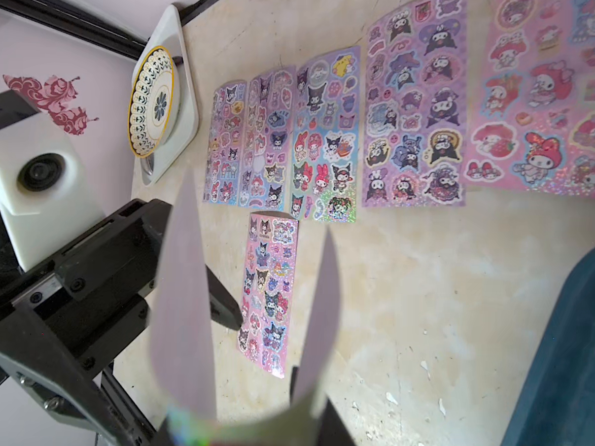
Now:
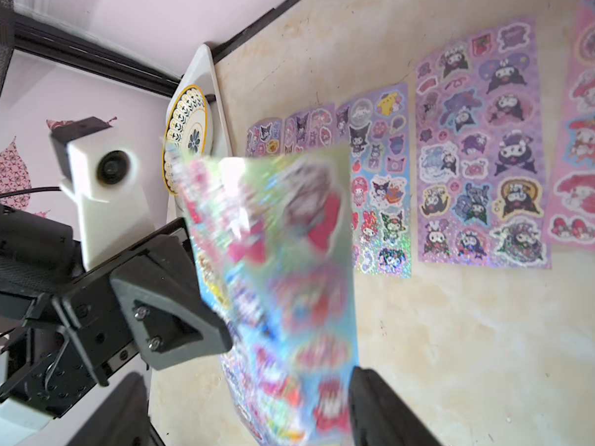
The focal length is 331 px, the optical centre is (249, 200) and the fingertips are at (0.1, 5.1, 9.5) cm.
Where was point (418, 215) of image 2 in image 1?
[363, 166]
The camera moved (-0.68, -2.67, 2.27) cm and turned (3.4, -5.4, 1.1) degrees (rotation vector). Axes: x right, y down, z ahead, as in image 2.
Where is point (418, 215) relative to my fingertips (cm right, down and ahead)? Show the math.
Same point in image 1: (363, 166)
Lens distortion: small, but non-square pixels can throw off triangulation
Estimated depth ≈ 28.9 cm
Right of the camera = (x - centre x) · depth / focal length = (418 - 249) · 28.9 / 331 = 14.8 cm
Down from the camera = (y - centre y) · depth / focal length = (215 - 200) · 28.9 / 331 = 1.3 cm
From the fingertips = (right, down, depth) - fingertips = (14.8, 1.3, 28.9) - (0.1, 5.1, 9.5) = (14.7, -3.8, 19.4) cm
Would the fingertips close on that exact spot? no
